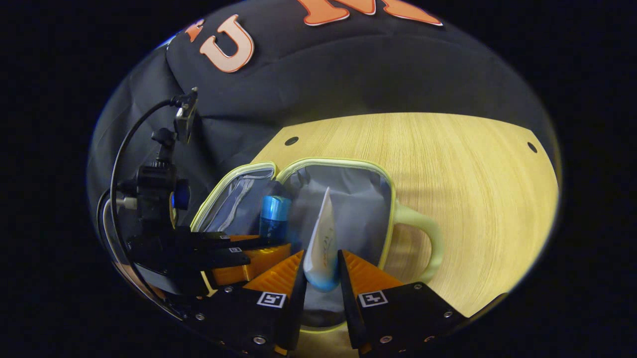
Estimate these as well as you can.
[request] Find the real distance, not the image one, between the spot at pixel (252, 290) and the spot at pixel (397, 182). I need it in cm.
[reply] About 28.1 centimetres, straight-line.
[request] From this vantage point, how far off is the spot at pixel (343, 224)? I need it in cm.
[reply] Roughly 24.7 centimetres from the viewpoint.
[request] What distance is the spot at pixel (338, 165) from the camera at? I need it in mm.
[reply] Its depth is about 261 millimetres.
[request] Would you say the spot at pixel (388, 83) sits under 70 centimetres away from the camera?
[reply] yes
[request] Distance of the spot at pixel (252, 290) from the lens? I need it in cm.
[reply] Estimated at 6.5 centimetres.
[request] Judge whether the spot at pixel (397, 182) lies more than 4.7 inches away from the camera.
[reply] yes
